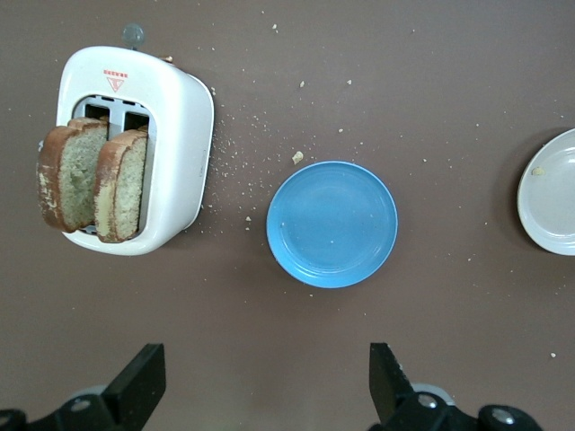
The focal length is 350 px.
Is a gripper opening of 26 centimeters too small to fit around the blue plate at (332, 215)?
No.

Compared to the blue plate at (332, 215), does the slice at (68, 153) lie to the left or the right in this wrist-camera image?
Left.

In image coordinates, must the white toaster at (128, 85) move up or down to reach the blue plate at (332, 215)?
Down.

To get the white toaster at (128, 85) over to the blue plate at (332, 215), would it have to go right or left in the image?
Right.

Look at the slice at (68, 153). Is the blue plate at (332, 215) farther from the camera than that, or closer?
Farther.

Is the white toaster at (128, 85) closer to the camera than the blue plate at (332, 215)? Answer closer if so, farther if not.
Closer.

